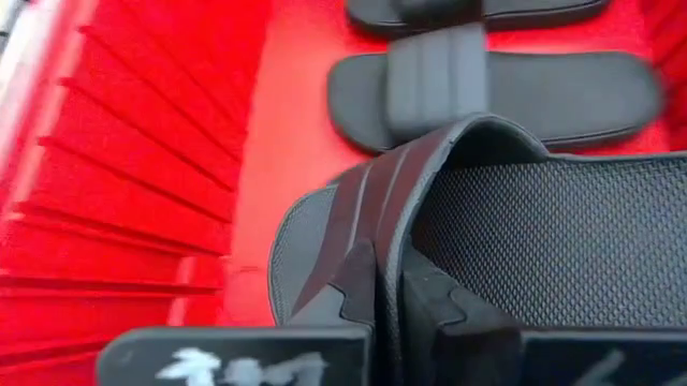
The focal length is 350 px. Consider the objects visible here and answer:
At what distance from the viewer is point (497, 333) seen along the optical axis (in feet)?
0.13

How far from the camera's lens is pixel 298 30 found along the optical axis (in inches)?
16.36

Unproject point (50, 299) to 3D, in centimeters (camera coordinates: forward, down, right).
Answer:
(16.6, 5.1, -14.2)

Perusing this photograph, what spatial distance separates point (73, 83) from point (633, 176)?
260mm

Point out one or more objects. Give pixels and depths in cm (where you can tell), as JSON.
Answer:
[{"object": "strap", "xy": [369, 219]}, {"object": "textured footbed", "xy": [558, 232], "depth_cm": 13.1}]

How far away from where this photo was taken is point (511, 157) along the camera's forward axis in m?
0.14

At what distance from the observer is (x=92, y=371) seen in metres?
0.19

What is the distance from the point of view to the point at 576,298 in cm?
12.3

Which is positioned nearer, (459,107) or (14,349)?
(14,349)

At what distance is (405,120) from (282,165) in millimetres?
136

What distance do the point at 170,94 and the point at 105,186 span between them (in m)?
0.09

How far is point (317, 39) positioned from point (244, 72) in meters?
0.10

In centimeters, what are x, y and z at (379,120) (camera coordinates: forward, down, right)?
(32.8, -7.0, 3.2)

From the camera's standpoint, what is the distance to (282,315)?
0.17 metres

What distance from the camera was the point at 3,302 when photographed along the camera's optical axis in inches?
5.79

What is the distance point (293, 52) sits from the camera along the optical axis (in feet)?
1.33

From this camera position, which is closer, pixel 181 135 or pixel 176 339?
pixel 176 339

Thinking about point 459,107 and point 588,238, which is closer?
point 588,238
